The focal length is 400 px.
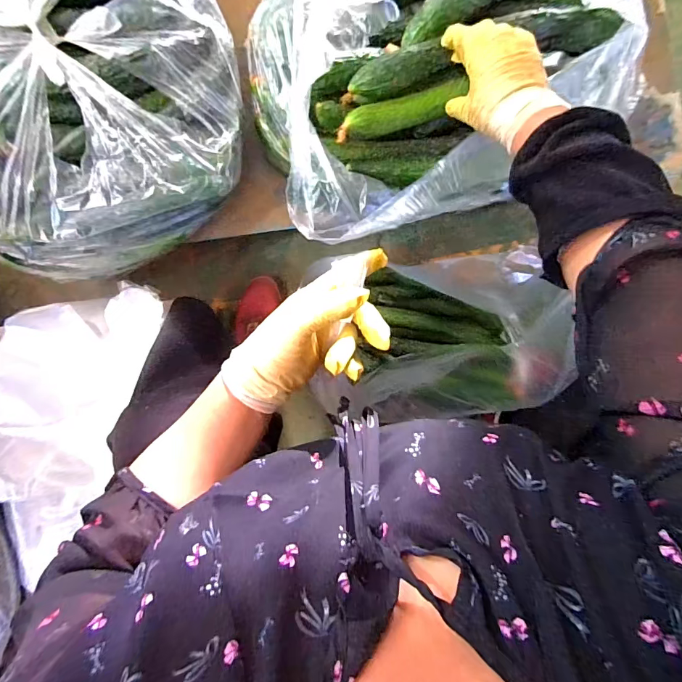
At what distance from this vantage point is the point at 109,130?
0.462 metres

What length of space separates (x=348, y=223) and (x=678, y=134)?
687 millimetres

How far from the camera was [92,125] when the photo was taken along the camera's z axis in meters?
0.458

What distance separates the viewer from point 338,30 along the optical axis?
45.3 centimetres

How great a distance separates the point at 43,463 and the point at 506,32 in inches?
34.08

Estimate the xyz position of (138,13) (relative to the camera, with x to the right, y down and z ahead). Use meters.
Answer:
(-0.238, -0.385, 0.474)

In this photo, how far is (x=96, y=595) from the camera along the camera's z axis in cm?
26.8

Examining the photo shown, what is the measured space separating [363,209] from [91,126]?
1.085ft

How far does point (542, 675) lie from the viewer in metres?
0.159

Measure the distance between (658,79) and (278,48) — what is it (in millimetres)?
701

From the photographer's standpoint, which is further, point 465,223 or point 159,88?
point 465,223

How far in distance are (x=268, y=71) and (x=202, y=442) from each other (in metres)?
0.458

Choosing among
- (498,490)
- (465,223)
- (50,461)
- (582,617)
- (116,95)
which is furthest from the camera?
(465,223)

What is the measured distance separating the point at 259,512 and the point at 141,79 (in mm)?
509

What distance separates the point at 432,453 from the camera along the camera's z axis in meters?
0.281

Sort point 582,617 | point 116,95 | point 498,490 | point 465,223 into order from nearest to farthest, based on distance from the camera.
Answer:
point 582,617
point 498,490
point 116,95
point 465,223

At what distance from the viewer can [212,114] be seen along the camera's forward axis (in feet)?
1.691

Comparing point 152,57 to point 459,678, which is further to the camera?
point 152,57

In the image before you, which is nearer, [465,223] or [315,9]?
[315,9]

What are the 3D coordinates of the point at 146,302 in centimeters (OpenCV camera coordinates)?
(-27.4, -5.4, 56.9)

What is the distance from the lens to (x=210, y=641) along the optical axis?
0.186 m

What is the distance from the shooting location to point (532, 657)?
16.5 cm

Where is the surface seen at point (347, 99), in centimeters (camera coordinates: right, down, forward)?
(0.9, -29.9, 49.9)
